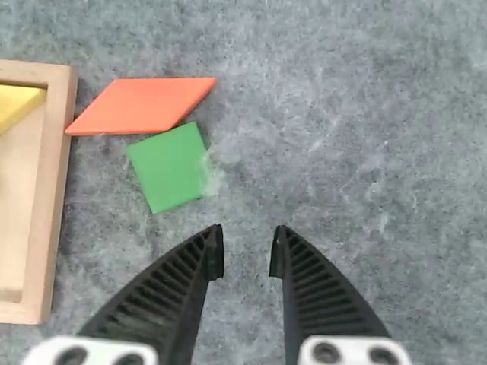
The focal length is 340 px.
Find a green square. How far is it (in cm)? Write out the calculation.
Location: (169, 166)
Edges: (160, 134), (185, 201)
Apparent size = sqrt((185 - 160)^2 + (201 - 134)^2) = 72 px
Actual size: about 3.5 cm
Depth = focal length * actual size / apparent size = 340 * 3.5 / 72 = 16.5 cm
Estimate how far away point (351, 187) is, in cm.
17.7
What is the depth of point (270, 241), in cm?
17.3
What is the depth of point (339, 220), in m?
0.175
